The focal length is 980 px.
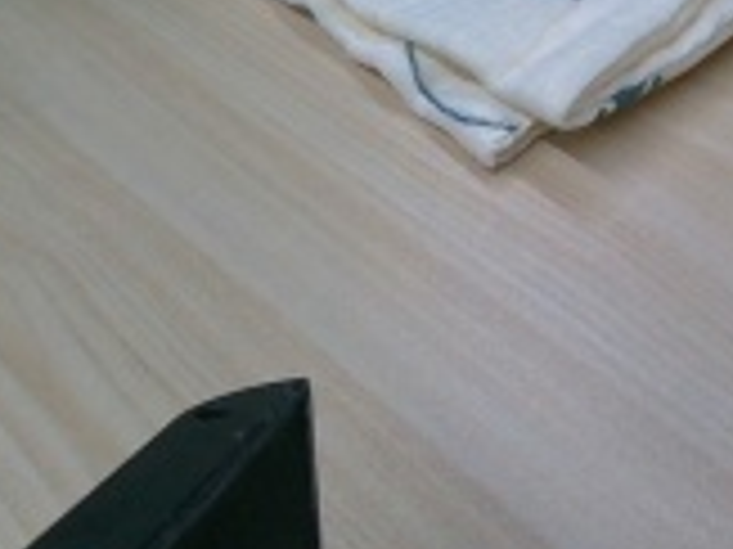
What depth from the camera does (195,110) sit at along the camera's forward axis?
231 mm

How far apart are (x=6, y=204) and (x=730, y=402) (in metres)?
0.154

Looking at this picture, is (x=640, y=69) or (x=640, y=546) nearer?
(x=640, y=546)

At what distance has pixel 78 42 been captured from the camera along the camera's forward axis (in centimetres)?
25.7

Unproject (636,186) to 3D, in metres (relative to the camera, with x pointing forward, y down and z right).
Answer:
(0.186, -0.017, 0.052)

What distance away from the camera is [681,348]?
0.159 meters

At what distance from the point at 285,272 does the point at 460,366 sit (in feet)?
0.139

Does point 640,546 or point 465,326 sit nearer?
point 640,546

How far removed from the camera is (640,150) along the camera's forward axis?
19.1cm

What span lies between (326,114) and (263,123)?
14mm

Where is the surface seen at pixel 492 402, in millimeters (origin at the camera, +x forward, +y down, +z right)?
(163, 21, 21)

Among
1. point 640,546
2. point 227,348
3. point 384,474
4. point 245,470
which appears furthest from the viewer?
point 227,348

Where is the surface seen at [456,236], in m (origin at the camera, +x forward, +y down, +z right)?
(0.189, -0.007, 0.017)

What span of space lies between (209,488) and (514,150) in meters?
0.137

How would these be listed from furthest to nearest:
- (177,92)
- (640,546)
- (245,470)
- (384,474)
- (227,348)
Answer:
(177,92), (227,348), (384,474), (640,546), (245,470)

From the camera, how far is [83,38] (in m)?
0.259

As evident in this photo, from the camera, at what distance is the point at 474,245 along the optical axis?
0.186m

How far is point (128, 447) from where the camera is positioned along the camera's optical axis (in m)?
0.176

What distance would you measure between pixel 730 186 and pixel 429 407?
0.072m

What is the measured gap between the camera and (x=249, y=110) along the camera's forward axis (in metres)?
0.227

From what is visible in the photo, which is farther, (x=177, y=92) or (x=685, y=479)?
(x=177, y=92)

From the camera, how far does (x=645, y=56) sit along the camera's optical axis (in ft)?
0.629

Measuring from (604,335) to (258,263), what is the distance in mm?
69
